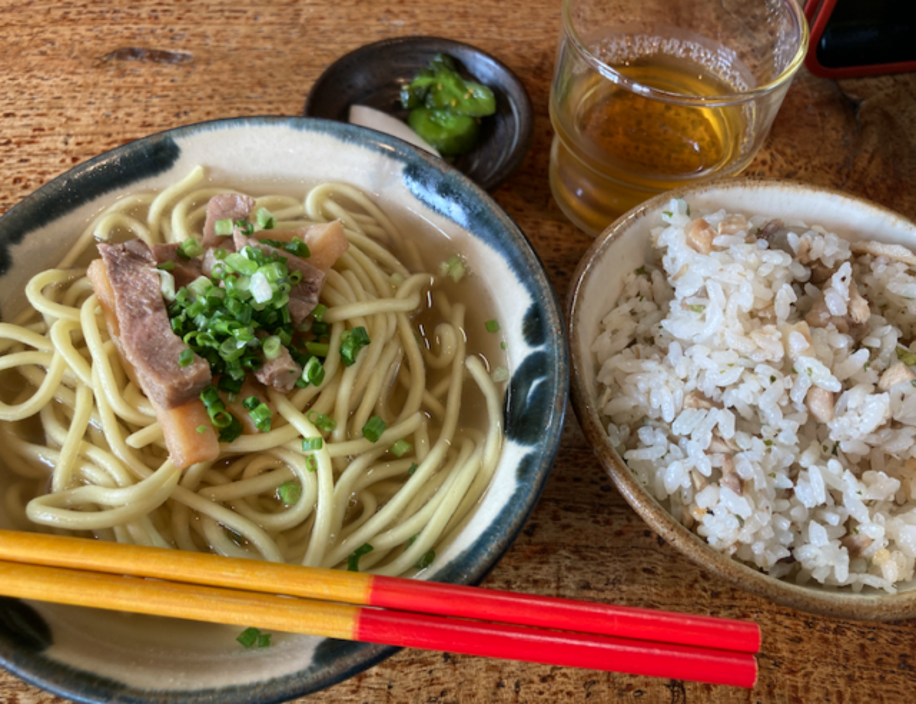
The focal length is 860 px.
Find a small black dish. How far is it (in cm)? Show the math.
Pixel: (400, 69)
Edge pixels: (331, 66), (531, 129)
Size in the image = sqrt((531 - 331)**2 + (129 - 66)**2) = 210 px
Physical size ~ 8.6 cm
Depth = focal length * physical size / size in the image = 860 * 8.6 / 210 = 35.2 cm
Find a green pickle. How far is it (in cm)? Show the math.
Pixel: (447, 106)
Edge pixels: (422, 69), (473, 148)
Size in the image = sqrt((473 - 422)**2 + (148 - 69)**2) = 94 px
Physical size ~ 3.7 cm
Depth = focal length * physical size / size in the image = 860 * 3.7 / 94 = 33.9 cm
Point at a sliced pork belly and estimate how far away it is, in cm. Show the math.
Pixel: (149, 328)
Edge pixels: (116, 245), (181, 404)
Size in the image = sqrt((181 - 116)**2 + (404 - 245)**2) = 172 px
Physical size ~ 4.8 cm
Depth = focal length * physical size / size in the image = 860 * 4.8 / 172 = 24.0 cm
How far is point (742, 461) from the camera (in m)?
0.25
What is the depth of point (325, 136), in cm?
28.4
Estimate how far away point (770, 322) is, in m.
0.27
